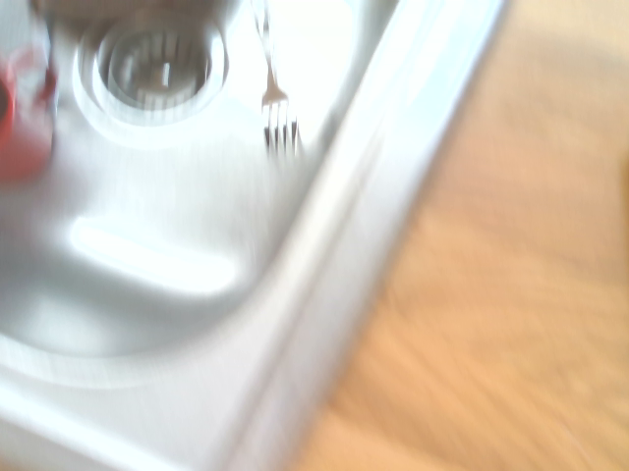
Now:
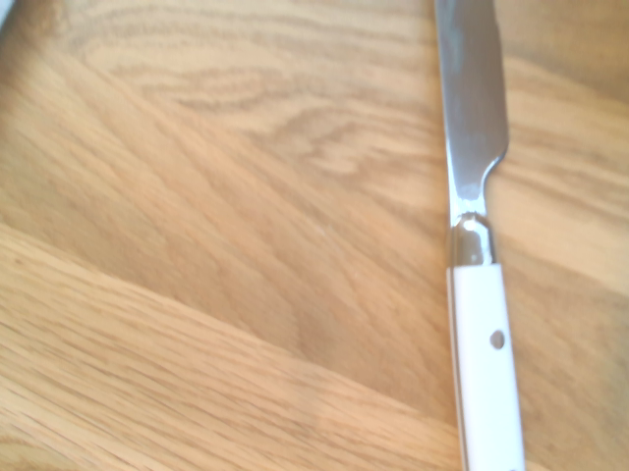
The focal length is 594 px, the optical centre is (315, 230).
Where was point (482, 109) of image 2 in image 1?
out of view
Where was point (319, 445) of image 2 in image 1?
out of view
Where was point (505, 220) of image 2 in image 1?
out of view
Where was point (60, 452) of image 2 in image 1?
out of view
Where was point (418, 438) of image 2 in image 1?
out of view
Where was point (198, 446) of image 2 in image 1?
out of view
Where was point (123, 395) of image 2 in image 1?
out of view
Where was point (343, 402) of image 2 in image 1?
out of view
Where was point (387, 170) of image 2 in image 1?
out of view
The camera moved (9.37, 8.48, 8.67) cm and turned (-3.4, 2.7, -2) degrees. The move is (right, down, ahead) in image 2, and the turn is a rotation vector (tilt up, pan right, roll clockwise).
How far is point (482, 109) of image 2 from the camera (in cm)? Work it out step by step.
Match in image 1: out of view, so can't triangulate
Depth ~ 16.7 cm
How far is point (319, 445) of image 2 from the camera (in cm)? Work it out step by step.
Match in image 1: out of view, so can't triangulate
Depth ~ 16.5 cm
